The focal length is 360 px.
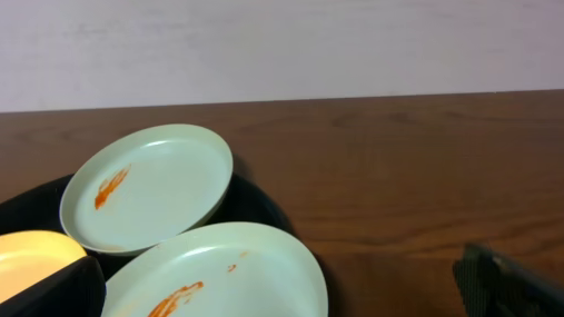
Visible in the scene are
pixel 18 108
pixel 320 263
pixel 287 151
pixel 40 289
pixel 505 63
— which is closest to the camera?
pixel 40 289

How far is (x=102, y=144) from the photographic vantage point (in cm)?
53.1

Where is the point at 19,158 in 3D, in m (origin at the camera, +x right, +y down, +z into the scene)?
(-0.387, 0.000, 0.516)

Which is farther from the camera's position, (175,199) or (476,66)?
(476,66)

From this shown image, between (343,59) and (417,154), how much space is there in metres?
0.21

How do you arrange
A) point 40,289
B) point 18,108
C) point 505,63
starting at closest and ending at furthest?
point 40,289 → point 505,63 → point 18,108

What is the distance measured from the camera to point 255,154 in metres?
0.47

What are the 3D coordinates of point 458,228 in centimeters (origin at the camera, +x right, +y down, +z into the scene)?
(15.9, 6.3, 33.1)

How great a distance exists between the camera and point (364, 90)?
0.59 meters

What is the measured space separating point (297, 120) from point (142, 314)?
34.7 centimetres

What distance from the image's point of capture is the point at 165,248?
0.30 metres

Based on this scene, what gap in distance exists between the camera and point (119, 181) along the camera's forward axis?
400mm

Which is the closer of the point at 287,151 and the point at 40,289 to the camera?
the point at 40,289

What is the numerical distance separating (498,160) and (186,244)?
350 millimetres

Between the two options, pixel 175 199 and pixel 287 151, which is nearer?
pixel 175 199

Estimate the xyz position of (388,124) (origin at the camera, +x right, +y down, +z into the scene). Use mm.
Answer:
(149, -49, 510)

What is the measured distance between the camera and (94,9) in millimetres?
547

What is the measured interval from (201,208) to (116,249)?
0.277ft

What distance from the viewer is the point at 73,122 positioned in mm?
608

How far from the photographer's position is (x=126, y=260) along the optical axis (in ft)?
1.03

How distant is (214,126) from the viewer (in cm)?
55.0

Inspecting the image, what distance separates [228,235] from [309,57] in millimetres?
353

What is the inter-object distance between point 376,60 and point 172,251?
1.383 ft
